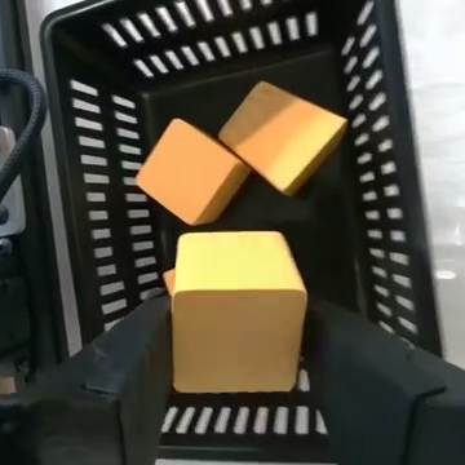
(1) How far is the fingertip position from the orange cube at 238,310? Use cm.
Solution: 1.9 cm from the fingertips.
